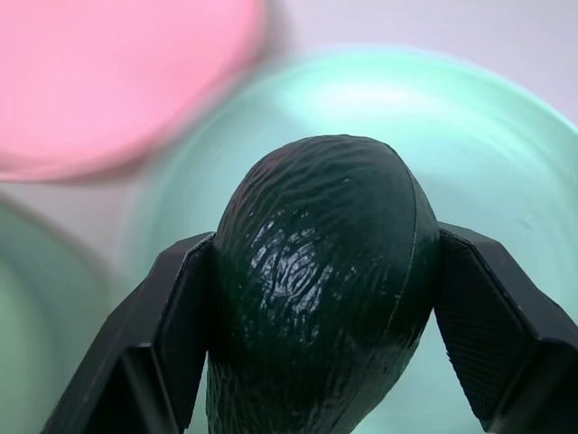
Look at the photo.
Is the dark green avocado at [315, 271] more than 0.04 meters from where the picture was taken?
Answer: Yes.
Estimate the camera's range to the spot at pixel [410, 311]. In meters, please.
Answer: 0.072 meters.
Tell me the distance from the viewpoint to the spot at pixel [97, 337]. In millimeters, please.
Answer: 61 millimeters.
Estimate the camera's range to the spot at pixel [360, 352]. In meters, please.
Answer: 0.067 meters.
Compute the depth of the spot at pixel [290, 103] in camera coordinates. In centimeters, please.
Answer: 17.7 centimeters.
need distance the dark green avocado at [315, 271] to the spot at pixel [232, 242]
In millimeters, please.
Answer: 20 millimeters.
